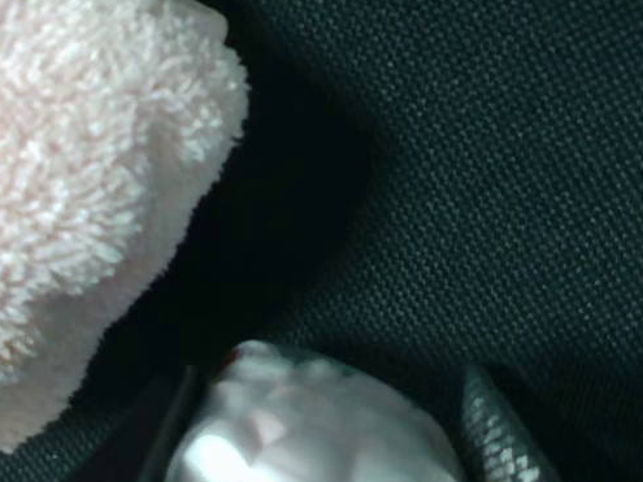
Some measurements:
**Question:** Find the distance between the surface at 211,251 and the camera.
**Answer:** In this image, the depth of the surface at 211,251 is roughly 0.161 m.

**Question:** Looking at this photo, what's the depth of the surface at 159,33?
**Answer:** In camera coordinates, the surface at 159,33 has a depth of 0.095 m.

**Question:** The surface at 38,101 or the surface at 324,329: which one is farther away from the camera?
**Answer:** Comparing the surface at 38,101 with the surface at 324,329, the object at greater depth is the surface at 324,329.

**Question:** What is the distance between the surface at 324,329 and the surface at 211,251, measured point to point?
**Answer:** The distance of the surface at 324,329 from the surface at 211,251 is about 0.029 m.

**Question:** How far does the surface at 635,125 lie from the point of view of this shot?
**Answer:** The distance from the camera to the surface at 635,125 is 0.158 m.

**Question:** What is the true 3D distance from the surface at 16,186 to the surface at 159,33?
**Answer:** The actual distance between the surface at 16,186 and the surface at 159,33 is close to 0.026 m.

